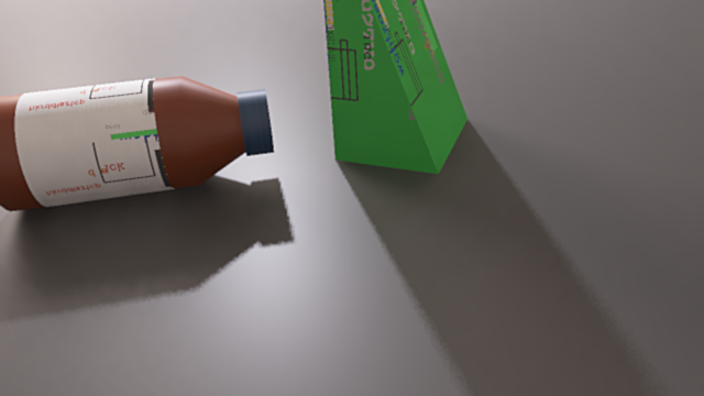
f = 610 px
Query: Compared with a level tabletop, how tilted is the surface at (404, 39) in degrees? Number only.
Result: 68
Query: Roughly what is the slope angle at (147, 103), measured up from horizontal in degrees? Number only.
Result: 34
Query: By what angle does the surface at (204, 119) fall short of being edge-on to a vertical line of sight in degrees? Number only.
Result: 31
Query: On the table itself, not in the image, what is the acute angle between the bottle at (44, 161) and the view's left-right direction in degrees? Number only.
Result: 12
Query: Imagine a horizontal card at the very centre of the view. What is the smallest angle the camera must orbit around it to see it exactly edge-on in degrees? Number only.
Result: 31
